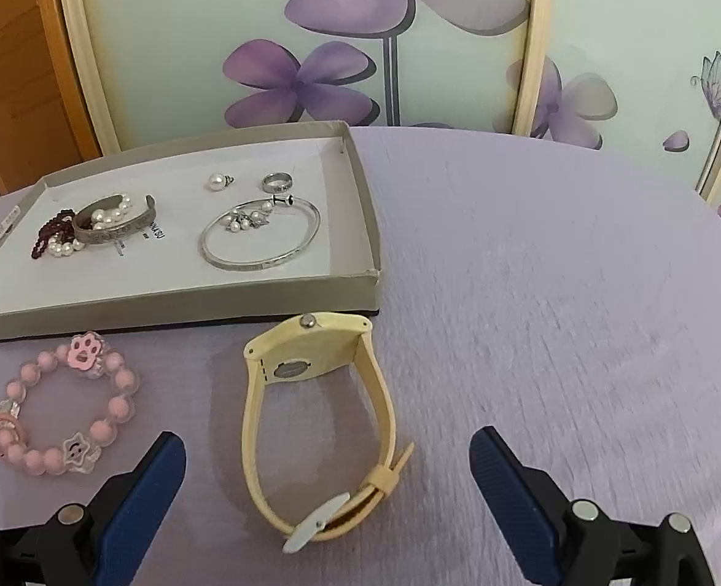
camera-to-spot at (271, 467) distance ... 133mm
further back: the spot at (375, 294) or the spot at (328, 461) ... the spot at (375, 294)
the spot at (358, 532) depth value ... 116mm
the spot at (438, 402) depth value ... 155mm
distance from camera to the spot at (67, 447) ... 119mm
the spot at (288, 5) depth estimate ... 512mm
